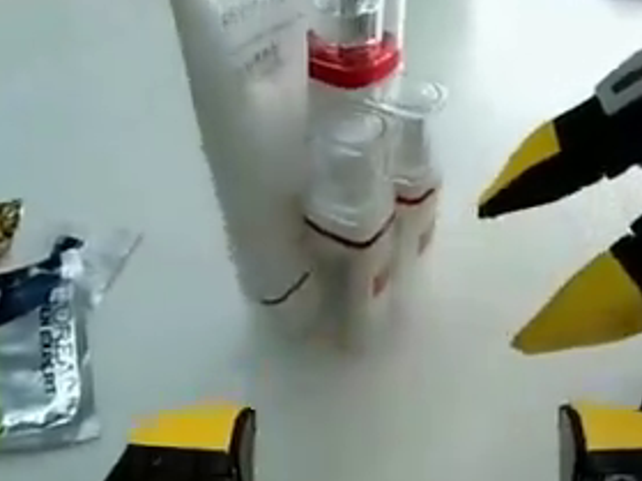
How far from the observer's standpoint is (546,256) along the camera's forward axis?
0.895 ft

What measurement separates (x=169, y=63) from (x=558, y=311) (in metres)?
0.45

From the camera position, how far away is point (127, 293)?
0.868 feet

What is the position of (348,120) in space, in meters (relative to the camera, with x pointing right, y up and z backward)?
(0.009, 0.040, -0.162)

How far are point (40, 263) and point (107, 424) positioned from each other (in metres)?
0.12

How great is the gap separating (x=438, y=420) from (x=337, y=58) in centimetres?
16.2

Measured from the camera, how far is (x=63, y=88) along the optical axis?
0.44 metres

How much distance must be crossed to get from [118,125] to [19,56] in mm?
291

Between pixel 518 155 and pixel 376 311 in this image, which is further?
pixel 376 311

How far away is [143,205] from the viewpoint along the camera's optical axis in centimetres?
31.4

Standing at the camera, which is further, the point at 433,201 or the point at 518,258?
the point at 518,258

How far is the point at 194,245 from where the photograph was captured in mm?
289

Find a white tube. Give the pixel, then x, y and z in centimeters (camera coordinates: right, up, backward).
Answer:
(238,74), at (-2.6, 4.9, -14.0)

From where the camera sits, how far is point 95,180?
0.34 metres

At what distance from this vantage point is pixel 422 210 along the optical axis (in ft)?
0.65

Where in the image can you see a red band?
[350, 65]

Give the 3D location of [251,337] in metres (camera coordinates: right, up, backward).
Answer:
(-0.036, -0.049, -0.245)

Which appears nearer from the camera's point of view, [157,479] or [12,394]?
[157,479]

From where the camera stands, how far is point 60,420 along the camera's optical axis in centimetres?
20.8
